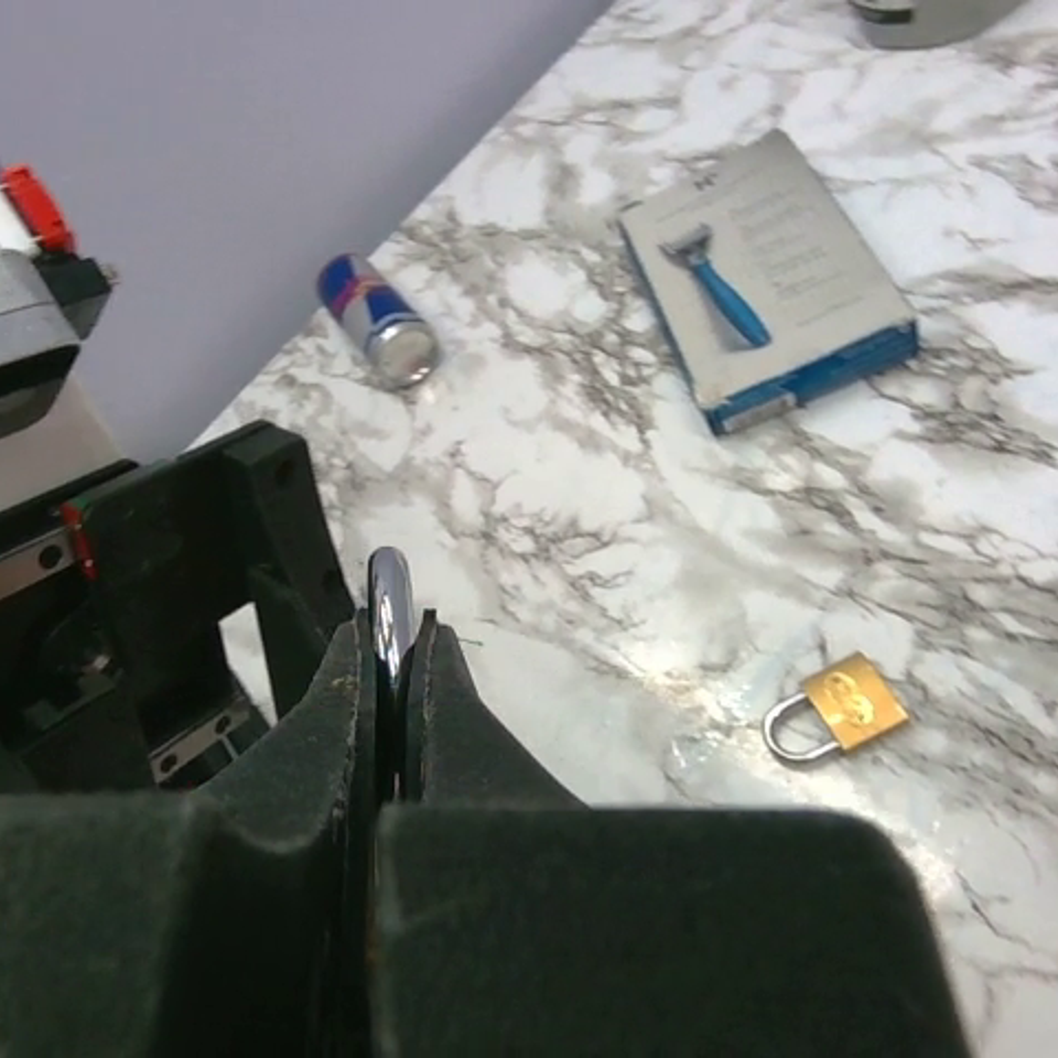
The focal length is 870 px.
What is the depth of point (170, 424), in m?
0.777
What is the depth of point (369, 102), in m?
0.739
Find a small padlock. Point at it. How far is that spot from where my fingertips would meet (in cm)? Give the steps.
Where the fingertips would meet: at (404, 648), depth ≈ 14.9 cm
Small padlock: at (854, 699), depth ≈ 37.8 cm
Ahead = object depth - fingertip depth = 37.8 - 14.9 = 22.9 cm
Right of the fingertips ≈ 18.8 cm
Down from the fingertips ≈ 5.3 cm
Straight-line distance = sqrt(ahead^2 + right^2 + down^2) = sqrt(22.9^2 + 18.8^2 + 5.3^2) = 30.1 cm
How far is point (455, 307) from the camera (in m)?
0.674
